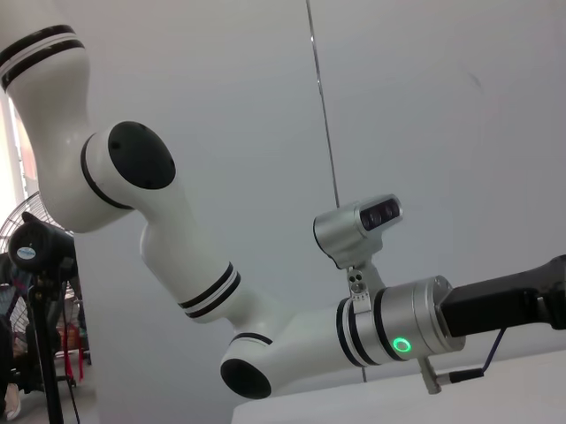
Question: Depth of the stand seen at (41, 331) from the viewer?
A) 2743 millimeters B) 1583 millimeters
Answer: B)

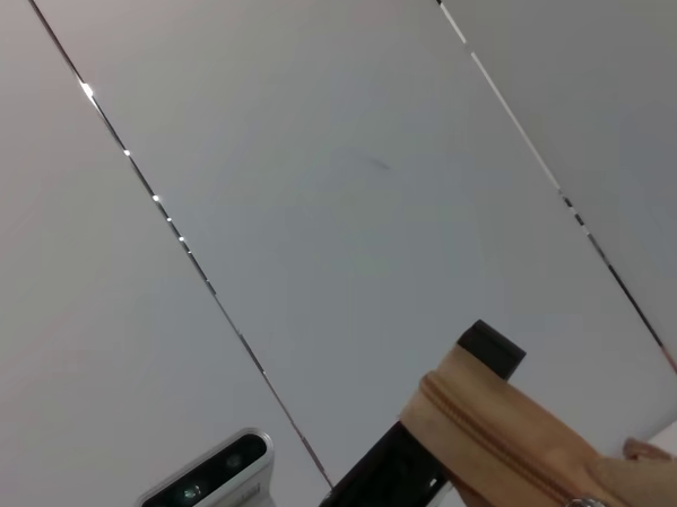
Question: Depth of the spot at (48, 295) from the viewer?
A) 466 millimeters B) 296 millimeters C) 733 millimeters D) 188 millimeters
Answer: C)

